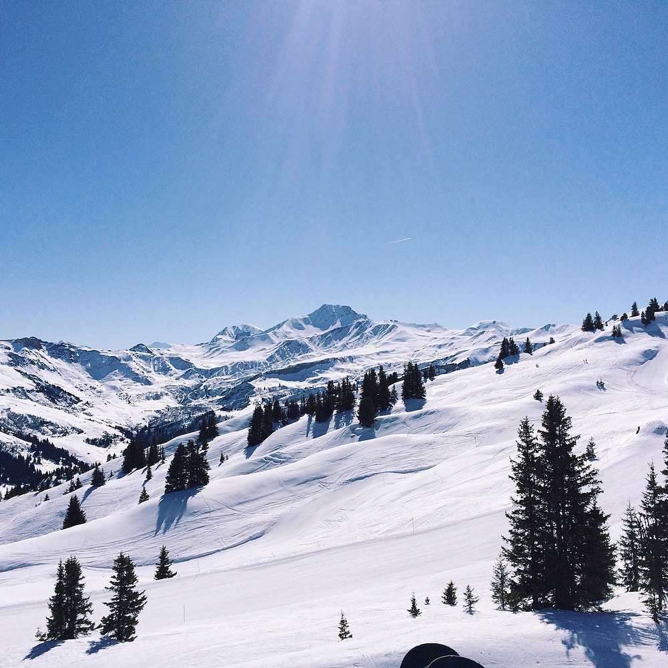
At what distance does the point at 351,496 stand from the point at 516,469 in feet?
108

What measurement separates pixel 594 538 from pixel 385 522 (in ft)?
81.3

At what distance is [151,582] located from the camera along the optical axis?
33.3m

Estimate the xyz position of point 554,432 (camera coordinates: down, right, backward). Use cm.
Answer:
(384, 858, -1435)

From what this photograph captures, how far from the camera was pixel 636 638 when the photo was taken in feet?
33.5

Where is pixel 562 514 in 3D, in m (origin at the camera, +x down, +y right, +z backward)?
(6.88, 8.74, -14.07)

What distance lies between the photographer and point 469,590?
15.7m

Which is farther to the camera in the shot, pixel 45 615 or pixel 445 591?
pixel 45 615

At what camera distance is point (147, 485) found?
2557 inches

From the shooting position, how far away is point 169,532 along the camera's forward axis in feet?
147

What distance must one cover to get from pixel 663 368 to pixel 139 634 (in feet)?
297

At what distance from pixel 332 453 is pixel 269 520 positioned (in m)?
14.5

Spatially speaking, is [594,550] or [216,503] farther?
[216,503]

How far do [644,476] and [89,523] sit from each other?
6275 cm

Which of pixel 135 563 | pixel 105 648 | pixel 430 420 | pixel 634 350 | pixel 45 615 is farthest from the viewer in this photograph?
pixel 634 350

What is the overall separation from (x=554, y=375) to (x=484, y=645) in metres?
76.9

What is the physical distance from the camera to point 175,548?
1640 inches

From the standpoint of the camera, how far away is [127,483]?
69312 millimetres

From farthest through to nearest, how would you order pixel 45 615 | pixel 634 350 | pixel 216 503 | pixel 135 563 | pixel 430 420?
pixel 634 350, pixel 430 420, pixel 216 503, pixel 135 563, pixel 45 615

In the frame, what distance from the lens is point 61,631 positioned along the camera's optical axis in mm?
19625

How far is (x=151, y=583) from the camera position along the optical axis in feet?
107

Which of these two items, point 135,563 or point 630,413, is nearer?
point 135,563

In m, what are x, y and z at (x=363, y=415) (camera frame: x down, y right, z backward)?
(14.56, 5.33, -66.06)
